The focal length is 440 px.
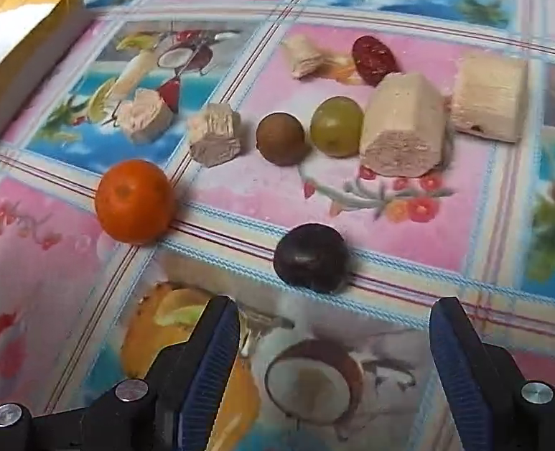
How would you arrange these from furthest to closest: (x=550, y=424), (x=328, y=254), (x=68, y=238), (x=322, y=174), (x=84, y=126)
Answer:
(x=84, y=126) → (x=68, y=238) → (x=322, y=174) → (x=328, y=254) → (x=550, y=424)

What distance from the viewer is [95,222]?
0.204 m

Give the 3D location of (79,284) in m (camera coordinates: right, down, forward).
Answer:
(-0.092, 0.028, 0.189)

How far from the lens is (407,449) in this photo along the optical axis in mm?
123

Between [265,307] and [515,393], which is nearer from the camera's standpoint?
[515,393]

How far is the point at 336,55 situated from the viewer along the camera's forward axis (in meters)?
0.220

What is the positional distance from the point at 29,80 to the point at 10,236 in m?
0.131

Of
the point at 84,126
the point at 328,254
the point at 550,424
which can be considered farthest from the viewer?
the point at 84,126

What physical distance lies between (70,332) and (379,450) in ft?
0.443

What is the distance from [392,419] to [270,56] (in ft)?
0.628

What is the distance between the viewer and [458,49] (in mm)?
201

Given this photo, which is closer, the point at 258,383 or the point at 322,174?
the point at 258,383

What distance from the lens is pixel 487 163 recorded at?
6.52 inches

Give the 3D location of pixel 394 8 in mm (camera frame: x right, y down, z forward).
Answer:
(67, -127, 230)

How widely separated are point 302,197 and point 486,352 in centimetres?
10.9

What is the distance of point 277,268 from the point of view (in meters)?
0.155

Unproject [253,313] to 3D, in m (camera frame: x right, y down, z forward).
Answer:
(-0.009, 0.032, 0.161)

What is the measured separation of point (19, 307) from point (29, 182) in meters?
0.082

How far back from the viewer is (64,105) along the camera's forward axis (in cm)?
26.6

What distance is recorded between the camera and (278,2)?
0.259 meters

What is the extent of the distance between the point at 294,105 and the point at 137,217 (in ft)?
0.303

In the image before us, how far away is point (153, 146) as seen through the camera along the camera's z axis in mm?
220

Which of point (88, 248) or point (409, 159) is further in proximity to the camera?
point (88, 248)
